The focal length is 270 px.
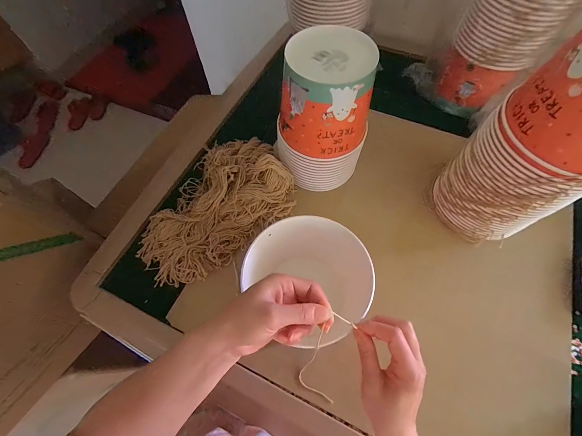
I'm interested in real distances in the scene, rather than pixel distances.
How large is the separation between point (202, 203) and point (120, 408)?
0.995ft

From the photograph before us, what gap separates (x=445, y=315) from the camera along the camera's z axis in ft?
1.75

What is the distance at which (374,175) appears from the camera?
61.1cm

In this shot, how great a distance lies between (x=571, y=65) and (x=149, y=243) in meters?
0.62

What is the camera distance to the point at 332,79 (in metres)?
0.35

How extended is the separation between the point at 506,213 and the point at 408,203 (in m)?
0.20

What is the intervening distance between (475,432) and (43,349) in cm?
83.7

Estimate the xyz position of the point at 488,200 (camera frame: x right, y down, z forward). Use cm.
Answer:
(30.3, -2.7, 41.4)

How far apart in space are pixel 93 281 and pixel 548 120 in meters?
0.69

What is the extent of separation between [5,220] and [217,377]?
43.6cm

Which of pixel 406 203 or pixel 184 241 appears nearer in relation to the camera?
pixel 184 241

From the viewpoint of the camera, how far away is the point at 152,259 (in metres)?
0.48

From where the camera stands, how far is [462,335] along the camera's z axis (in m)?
0.50

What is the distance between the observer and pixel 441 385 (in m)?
0.49

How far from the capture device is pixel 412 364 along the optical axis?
26.5 centimetres

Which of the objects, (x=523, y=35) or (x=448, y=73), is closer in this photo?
(x=523, y=35)

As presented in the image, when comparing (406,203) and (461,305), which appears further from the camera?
(406,203)

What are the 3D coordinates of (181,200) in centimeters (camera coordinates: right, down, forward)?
(-21.6, -3.4, 53.2)

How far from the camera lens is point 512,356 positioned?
0.43 m

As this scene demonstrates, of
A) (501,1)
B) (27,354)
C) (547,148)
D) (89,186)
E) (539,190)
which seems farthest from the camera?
(89,186)

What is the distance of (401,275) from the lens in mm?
600

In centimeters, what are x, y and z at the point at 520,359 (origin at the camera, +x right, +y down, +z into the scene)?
(36.2, 22.4, 42.5)

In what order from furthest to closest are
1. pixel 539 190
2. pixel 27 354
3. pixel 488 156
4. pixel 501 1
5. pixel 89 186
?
pixel 89 186
pixel 27 354
pixel 501 1
pixel 488 156
pixel 539 190
